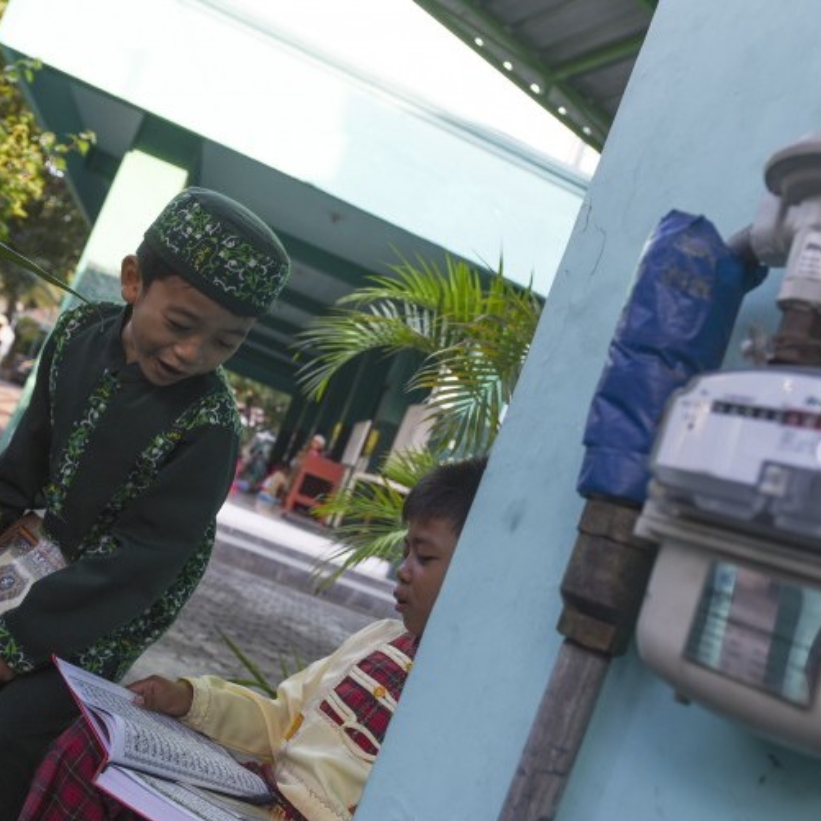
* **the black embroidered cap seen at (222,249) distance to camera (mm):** 1532
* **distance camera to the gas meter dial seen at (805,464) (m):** 0.761
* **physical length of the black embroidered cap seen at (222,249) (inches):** 6.1
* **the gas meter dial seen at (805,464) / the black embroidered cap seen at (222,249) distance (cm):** 91.1
